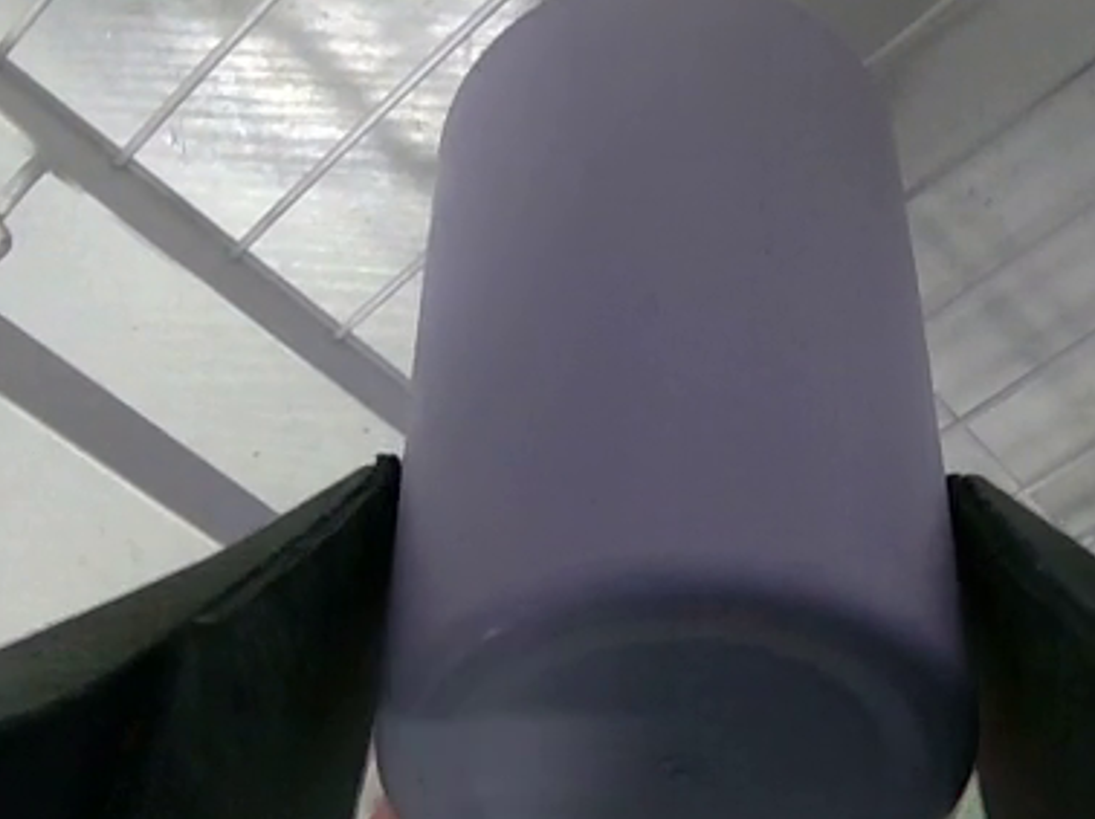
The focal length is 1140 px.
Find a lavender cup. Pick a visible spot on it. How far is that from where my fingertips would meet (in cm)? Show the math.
Where the fingertips would meet: pixel (675, 492), depth ≈ 14.9 cm
Lavender cup: pixel (667, 467), depth ≈ 10.7 cm
Ahead = object depth - fingertip depth = 10.7 - 14.9 = -4.2 cm
Right of the fingertips ≈ 0.1 cm
Down from the fingertips ≈ -0.7 cm
Distance = √(ahead² + right² + down²) = √((-4.2)² + 0.1² + (-0.7)²) = 4.3 cm
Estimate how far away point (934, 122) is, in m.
0.26
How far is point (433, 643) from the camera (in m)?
0.10
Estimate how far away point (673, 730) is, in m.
0.11
